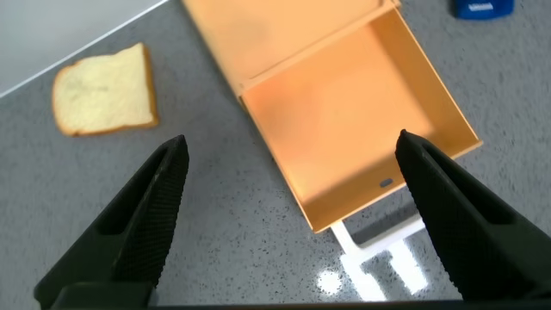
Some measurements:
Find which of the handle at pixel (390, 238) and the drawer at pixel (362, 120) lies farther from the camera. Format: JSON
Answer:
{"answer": "drawer"}
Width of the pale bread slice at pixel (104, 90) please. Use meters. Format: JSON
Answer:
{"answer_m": 0.137}
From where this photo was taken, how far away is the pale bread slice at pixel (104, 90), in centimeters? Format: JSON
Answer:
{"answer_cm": 36.2}
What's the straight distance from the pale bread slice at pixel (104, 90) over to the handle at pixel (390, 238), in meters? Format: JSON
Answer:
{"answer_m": 0.395}
